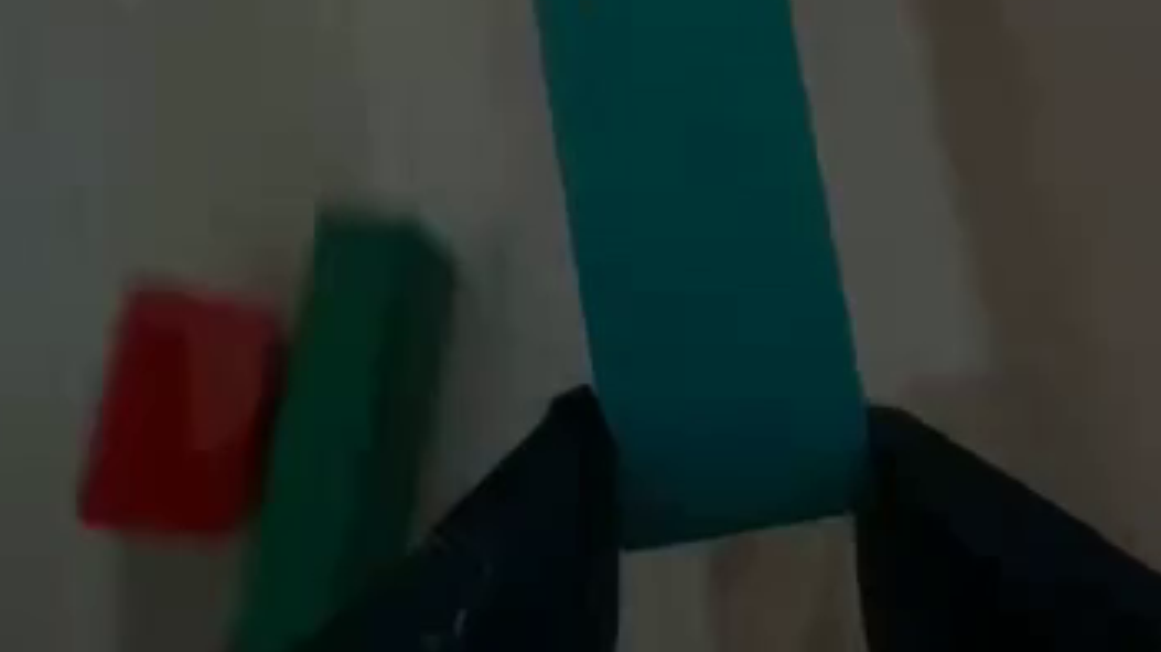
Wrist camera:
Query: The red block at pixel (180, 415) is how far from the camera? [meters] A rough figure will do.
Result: 0.14
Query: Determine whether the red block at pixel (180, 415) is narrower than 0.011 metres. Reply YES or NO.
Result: NO.
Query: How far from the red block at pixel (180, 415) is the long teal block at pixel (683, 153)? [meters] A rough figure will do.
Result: 0.08
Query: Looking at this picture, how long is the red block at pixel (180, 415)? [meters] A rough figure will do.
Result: 0.03
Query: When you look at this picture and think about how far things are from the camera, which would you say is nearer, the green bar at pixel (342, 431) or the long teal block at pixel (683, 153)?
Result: long teal block
